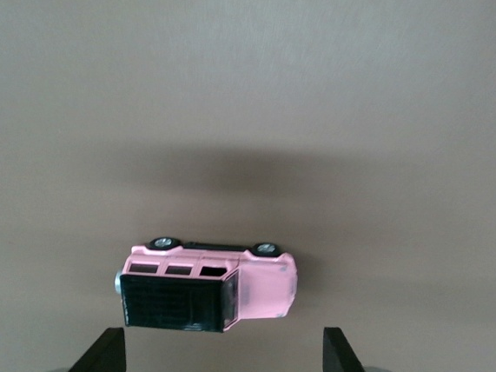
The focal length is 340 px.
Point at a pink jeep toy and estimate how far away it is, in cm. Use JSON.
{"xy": [192, 286], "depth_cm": 22.5}
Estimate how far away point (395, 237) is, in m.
0.26
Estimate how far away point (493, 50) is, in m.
0.21
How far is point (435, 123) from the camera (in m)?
0.23
